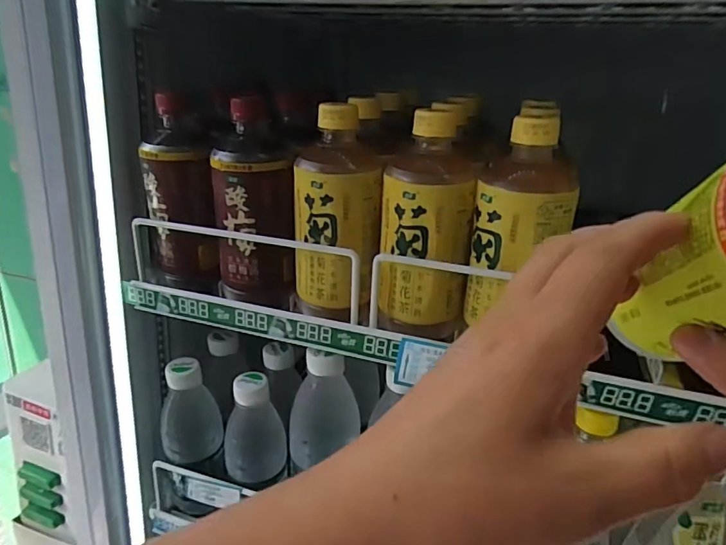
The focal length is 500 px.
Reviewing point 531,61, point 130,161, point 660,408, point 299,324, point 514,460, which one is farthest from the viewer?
point 531,61

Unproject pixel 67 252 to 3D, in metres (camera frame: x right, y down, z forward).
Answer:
(-0.247, -0.016, 0.415)

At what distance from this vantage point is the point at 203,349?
0.538 metres

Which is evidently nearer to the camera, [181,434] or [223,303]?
[223,303]

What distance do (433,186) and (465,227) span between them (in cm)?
4.3

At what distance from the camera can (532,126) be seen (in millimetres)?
322

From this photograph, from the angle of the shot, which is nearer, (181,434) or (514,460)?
(514,460)

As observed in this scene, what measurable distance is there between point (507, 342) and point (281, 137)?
12.55 inches

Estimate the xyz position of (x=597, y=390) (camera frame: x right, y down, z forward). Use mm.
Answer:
(160, 80, 339)

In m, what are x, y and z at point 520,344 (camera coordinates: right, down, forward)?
(0.047, 0.022, 0.149)

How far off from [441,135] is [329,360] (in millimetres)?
202

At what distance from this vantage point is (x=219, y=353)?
53.3cm

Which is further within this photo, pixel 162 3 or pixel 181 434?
pixel 181 434

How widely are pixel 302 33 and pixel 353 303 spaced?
56.0 centimetres

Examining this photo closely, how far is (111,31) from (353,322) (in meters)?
0.307

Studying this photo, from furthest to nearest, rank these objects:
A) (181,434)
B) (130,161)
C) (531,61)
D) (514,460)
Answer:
(531,61), (181,434), (130,161), (514,460)

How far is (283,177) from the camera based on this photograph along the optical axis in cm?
39.1

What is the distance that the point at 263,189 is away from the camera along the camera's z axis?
386 mm

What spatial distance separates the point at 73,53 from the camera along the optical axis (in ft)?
1.249

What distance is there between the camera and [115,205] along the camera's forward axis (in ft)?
1.415

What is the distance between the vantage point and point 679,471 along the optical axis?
0.137 m

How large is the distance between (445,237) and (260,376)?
0.748 ft

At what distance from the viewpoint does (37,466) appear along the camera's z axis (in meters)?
0.735
